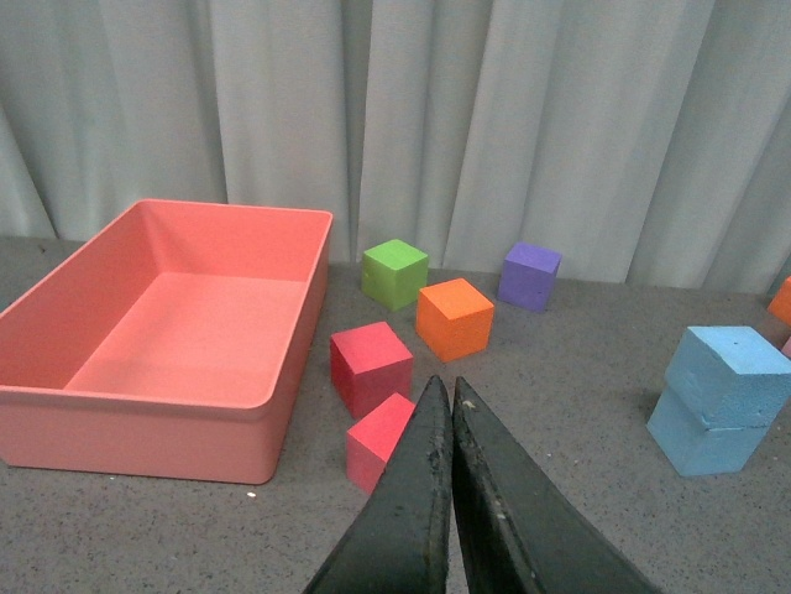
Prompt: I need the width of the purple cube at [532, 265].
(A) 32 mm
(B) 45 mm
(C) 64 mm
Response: C

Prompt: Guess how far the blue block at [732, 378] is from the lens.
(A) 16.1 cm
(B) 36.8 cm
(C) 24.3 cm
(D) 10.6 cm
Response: B

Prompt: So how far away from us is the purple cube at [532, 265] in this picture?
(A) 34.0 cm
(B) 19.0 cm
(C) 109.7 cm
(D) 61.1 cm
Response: D

